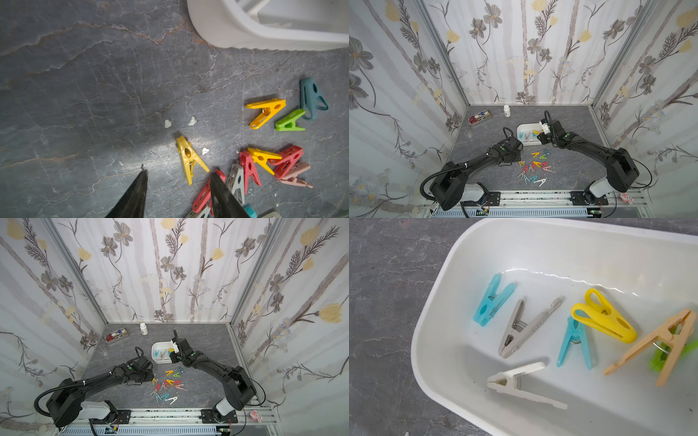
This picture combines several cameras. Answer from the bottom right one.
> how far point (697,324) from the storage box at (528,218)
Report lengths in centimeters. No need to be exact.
16 centimeters
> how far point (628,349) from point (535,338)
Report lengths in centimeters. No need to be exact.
8 centimeters
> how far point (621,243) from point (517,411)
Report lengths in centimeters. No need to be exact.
16 centimeters
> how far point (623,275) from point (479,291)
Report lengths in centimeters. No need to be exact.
14 centimeters
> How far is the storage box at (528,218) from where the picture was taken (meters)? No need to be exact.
0.20 meters
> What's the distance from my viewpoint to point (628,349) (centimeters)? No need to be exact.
21 centimeters
